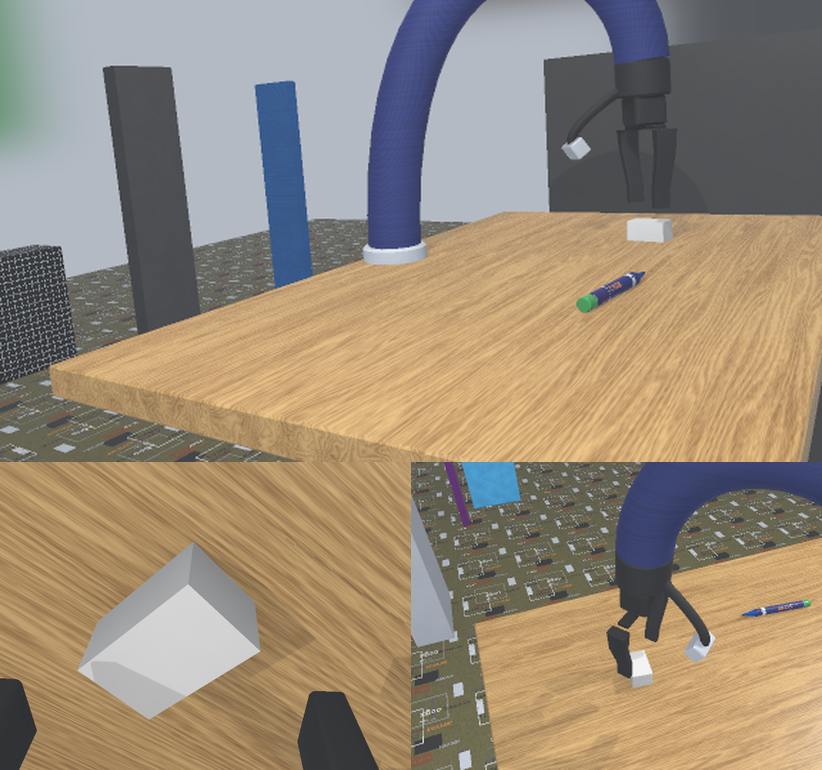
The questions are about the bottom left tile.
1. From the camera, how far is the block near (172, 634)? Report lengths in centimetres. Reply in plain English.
It's roughly 12.5 centimeters from the lens.
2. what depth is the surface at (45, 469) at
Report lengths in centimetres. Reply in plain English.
Roughly 12.3 centimeters.
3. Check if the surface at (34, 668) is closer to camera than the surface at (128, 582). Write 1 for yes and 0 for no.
0
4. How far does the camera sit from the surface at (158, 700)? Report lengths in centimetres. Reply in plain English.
It's roughly 14.3 centimeters from the lens.
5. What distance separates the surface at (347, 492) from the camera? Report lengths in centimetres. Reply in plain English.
Its depth is about 12.4 centimeters.
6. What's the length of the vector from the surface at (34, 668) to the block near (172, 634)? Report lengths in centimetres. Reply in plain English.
The distance is about 8.4 centimeters.
